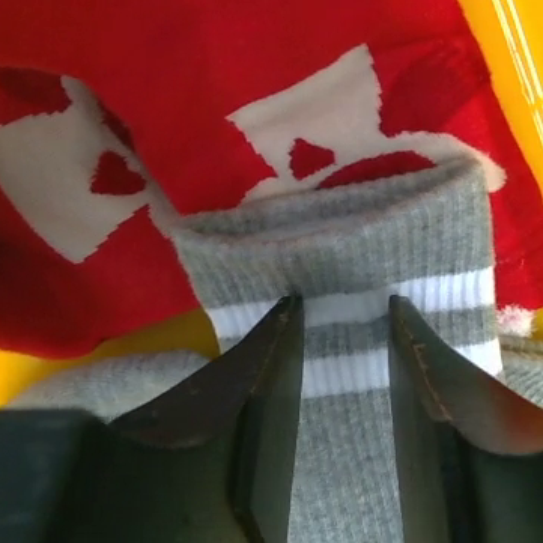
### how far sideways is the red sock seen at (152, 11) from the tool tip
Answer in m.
left: 0.036

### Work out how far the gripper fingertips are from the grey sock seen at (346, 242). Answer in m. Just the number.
0.024

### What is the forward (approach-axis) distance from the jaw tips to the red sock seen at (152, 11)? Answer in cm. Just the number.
2.0

